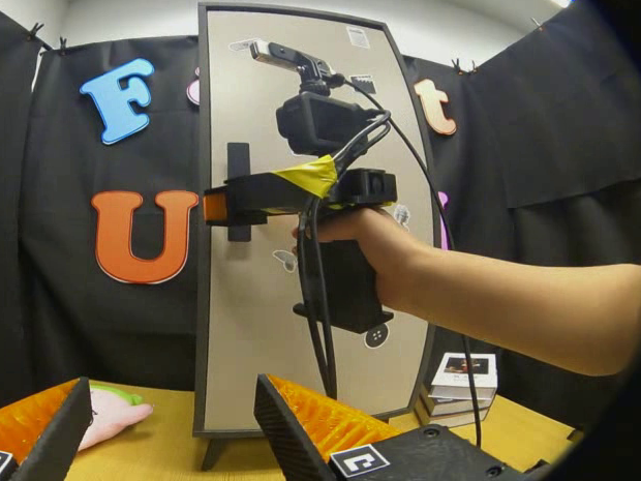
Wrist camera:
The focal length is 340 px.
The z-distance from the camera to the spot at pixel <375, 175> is 27.2 centimetres.
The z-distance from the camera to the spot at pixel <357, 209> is 27.1 centimetres.
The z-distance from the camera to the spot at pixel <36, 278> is 66.4 centimetres.
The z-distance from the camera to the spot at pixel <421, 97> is 118.4 centimetres.
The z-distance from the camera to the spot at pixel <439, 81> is 124.9 centimetres.
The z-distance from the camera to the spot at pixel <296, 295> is 43.7 centimetres.
